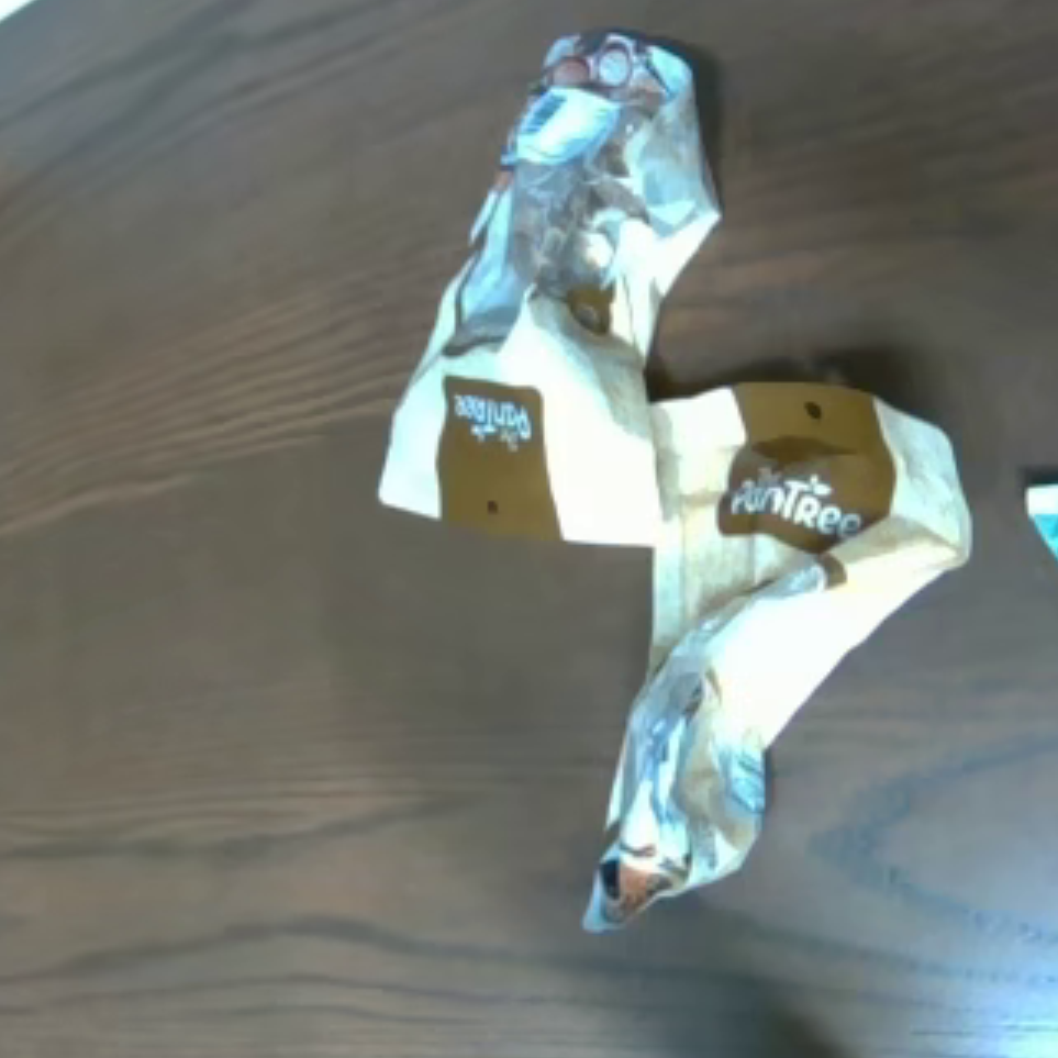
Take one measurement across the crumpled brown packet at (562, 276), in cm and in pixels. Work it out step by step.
True size: about 22.0 cm
Endpoints: (511, 532), (612, 35)
Apparent size = sqrt((612 - 511)^2 + (532 - 35)^2) = 507 px
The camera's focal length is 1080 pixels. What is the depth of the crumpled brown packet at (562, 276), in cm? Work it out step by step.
Depth = focal length * true size / apparent size = 1080 * 22.0 / 507 = 46.9 cm
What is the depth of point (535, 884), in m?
0.458
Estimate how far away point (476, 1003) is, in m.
0.466
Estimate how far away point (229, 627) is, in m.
0.555
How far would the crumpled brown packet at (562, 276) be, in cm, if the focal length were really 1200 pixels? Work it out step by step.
Depth = focal length * true size / apparent size = 1200 * 22.0 / 507 = 52.1 cm
